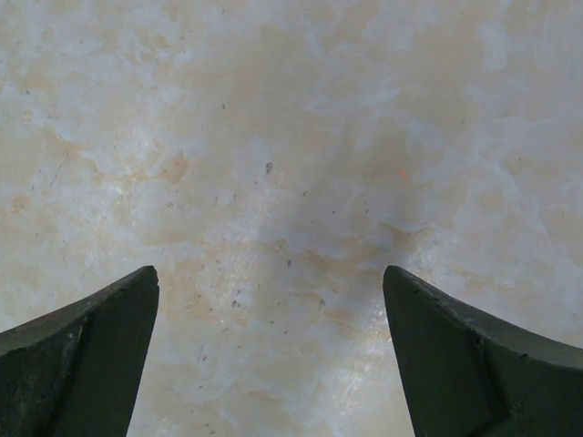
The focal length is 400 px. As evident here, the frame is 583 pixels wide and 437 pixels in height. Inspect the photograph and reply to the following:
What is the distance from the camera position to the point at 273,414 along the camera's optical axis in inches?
9.29

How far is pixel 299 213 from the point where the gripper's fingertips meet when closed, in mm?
82

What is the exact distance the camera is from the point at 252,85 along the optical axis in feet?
0.741

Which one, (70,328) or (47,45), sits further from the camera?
(47,45)

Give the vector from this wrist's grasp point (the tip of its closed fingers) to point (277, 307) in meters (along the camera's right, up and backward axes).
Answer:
(-0.001, -0.031, -0.083)

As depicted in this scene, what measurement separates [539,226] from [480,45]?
0.327 ft

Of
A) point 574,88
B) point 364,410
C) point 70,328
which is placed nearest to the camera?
point 70,328

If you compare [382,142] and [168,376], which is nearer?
[382,142]

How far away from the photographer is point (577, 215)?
205 mm

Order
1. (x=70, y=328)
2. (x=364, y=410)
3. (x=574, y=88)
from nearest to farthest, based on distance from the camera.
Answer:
(x=70, y=328) → (x=574, y=88) → (x=364, y=410)

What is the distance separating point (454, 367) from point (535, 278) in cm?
15.0

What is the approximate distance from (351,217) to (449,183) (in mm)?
55

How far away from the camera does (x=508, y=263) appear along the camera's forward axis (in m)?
0.211

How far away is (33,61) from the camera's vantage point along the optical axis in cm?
24.6

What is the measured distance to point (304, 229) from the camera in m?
0.226

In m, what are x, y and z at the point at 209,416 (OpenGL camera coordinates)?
(-0.051, -0.124, -0.242)

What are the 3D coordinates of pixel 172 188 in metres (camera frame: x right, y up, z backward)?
(-0.072, 0.018, -0.237)

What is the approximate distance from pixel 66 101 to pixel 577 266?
0.310m

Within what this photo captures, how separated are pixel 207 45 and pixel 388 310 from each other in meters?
0.180

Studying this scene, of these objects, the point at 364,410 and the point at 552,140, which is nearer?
the point at 552,140

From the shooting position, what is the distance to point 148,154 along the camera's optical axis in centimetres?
23.8

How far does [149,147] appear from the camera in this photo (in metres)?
0.237

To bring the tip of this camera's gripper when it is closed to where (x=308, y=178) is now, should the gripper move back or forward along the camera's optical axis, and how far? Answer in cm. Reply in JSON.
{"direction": "forward", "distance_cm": 7.6}

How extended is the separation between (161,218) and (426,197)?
155 millimetres

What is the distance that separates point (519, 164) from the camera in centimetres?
20.8

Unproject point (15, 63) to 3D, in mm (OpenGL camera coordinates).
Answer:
(-179, 100, -248)

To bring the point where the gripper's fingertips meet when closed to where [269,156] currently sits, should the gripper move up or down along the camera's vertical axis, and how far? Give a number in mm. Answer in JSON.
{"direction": "up", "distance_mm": 57}
